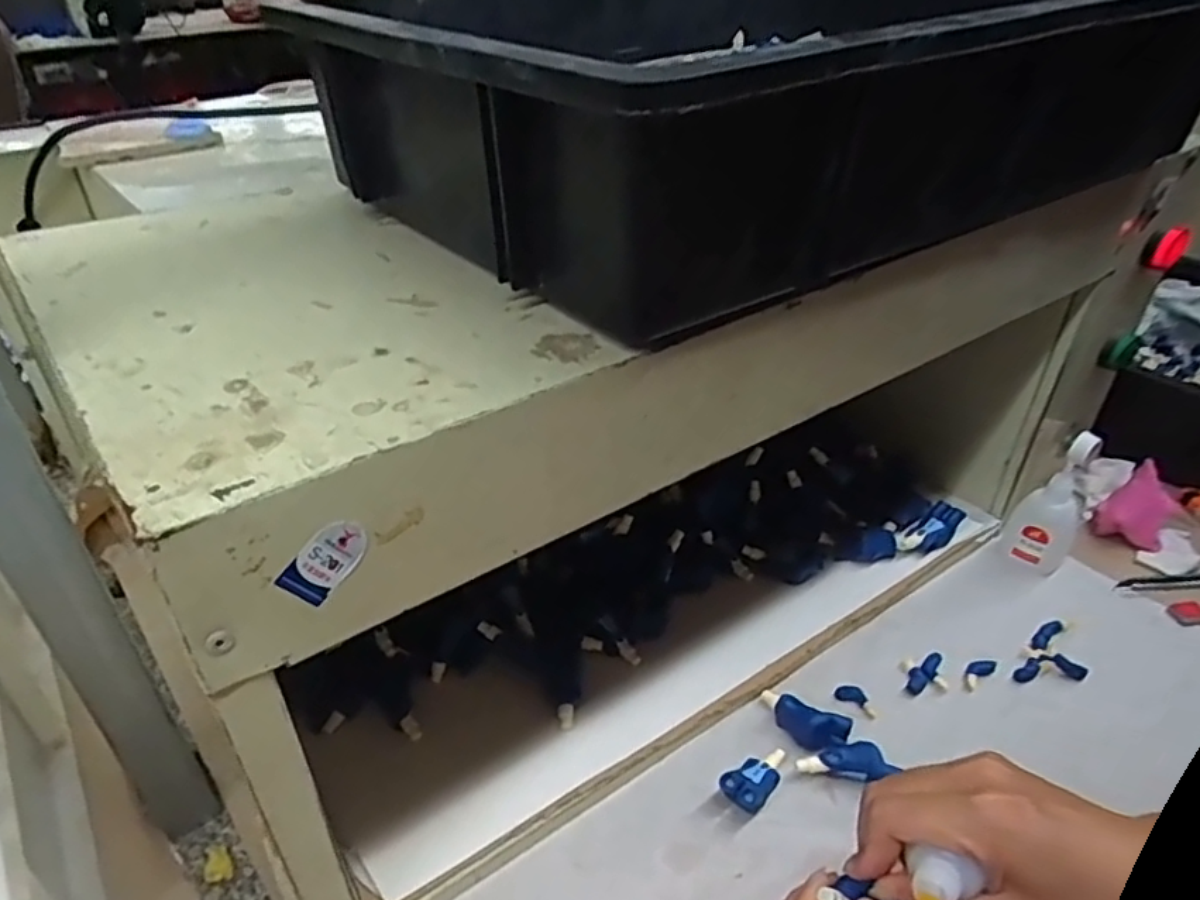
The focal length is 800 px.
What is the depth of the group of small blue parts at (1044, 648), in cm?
53.7
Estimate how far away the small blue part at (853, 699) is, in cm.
51.5
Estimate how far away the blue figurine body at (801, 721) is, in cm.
49.2
